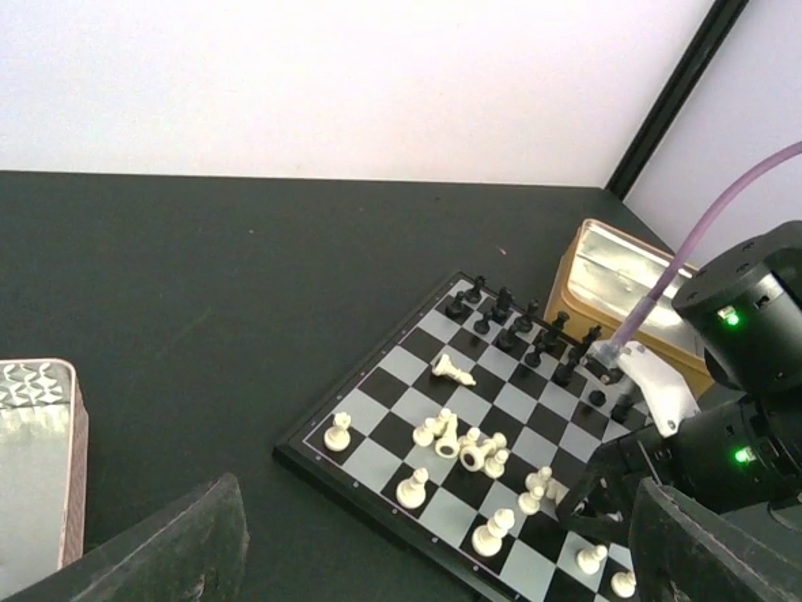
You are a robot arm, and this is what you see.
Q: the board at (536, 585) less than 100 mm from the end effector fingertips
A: no
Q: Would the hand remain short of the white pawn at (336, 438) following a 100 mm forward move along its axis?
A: yes
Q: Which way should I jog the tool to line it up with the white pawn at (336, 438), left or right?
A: left
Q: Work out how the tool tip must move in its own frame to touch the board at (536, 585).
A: 61 mm to the right / 228 mm down / 168 mm forward
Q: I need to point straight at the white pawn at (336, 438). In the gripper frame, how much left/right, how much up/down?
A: 74 mm to the left / 157 mm down
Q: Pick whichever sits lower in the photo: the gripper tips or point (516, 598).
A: point (516, 598)
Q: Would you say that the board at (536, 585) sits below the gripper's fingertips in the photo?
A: yes
